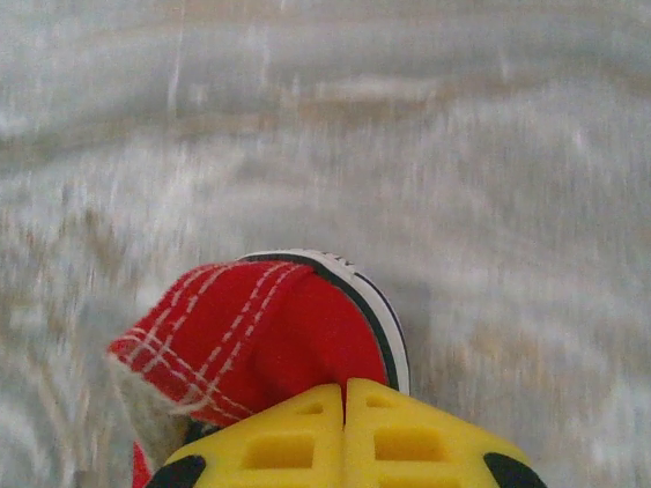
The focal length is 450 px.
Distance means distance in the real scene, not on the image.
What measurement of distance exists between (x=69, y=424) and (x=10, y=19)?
0.183m

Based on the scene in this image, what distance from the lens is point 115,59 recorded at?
19.8 cm

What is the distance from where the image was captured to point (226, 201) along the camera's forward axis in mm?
181

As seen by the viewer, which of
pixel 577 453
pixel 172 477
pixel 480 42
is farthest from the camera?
pixel 480 42

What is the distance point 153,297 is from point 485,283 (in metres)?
0.127

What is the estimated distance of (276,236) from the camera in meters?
0.176

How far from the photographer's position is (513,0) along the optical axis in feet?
0.582

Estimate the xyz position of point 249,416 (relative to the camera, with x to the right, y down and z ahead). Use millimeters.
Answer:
(-13, 30, 79)

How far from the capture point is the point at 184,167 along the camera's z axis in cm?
18.6

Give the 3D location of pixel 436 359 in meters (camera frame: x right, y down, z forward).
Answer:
(0.040, 0.041, 0.161)

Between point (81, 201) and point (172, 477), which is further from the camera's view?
point (81, 201)

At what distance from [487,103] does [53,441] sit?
21.2 centimetres

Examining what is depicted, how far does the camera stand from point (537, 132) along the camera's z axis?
16.8 cm

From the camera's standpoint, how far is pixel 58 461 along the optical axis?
0.572 feet

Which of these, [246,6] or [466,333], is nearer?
[466,333]

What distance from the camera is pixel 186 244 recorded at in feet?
0.593

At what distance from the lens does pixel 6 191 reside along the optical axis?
196 mm

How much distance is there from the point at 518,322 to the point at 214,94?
5.90 inches

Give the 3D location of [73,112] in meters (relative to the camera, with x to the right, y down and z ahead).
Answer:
(-0.110, -0.057, 0.197)

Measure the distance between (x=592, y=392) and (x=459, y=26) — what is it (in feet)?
0.482

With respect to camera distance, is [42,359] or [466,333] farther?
[42,359]

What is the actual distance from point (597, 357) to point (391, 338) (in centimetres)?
8.4

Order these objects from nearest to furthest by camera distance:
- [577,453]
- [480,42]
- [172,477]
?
[172,477] → [577,453] → [480,42]
